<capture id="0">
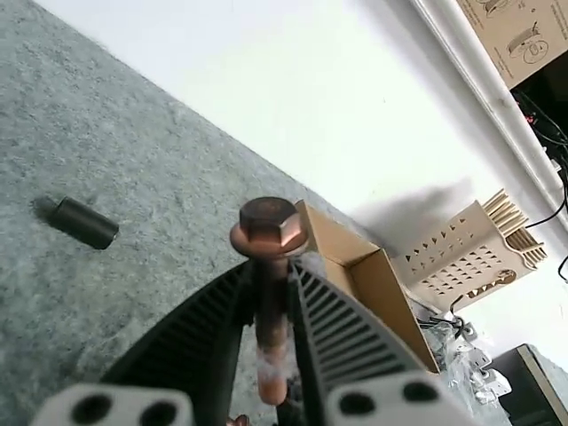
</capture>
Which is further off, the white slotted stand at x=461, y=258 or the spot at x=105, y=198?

the white slotted stand at x=461, y=258

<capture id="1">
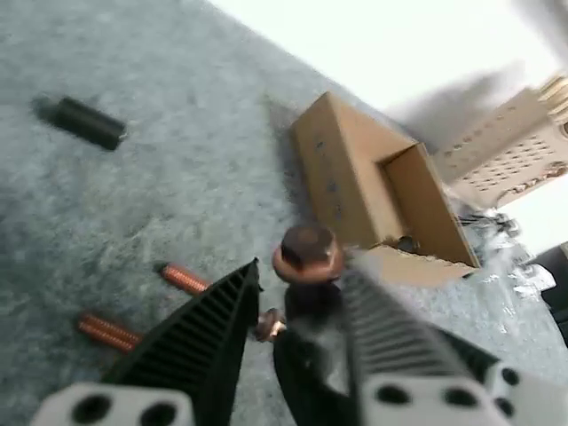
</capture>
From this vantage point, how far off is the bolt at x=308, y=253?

approx. 4.2 inches

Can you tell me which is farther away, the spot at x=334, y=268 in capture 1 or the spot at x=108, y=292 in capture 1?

the spot at x=108, y=292 in capture 1

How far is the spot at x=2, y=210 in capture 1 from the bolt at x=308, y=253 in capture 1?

approx. 5.8 inches

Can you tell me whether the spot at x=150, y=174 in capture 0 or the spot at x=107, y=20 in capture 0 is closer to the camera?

the spot at x=150, y=174 in capture 0

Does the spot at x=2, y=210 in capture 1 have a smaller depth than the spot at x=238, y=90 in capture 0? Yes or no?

yes

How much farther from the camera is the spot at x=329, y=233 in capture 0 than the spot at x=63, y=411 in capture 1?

14.1 inches

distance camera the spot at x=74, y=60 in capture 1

approx. 9.8 inches

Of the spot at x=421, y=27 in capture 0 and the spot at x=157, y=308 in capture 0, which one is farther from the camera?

the spot at x=421, y=27 in capture 0

